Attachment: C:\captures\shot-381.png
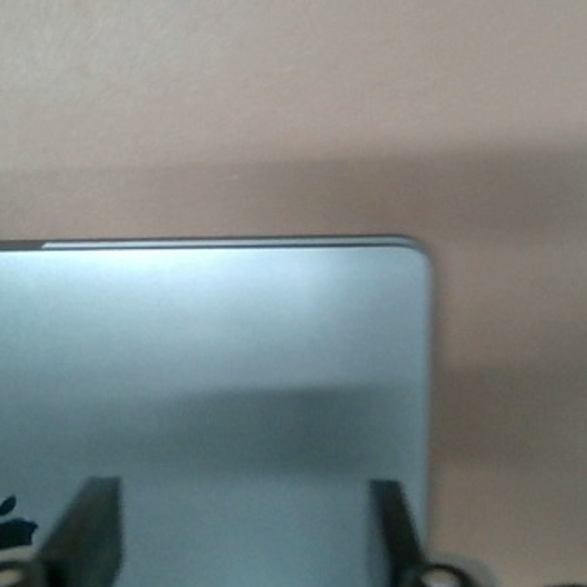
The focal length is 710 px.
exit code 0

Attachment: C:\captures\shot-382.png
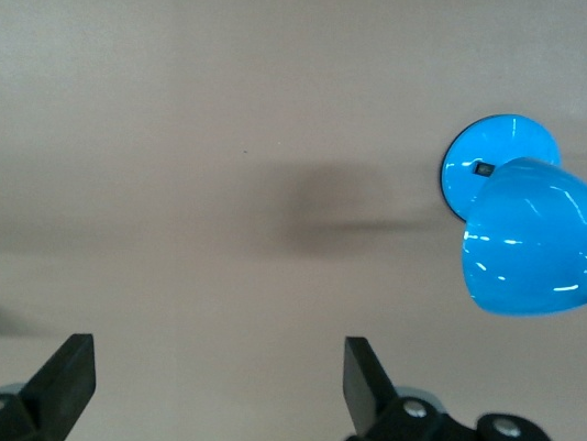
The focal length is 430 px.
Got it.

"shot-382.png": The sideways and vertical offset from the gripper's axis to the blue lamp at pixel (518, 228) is 191 millimetres to the right and 21 millimetres up.
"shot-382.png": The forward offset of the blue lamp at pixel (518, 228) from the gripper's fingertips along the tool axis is 121 millimetres.
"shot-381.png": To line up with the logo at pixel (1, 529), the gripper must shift left.
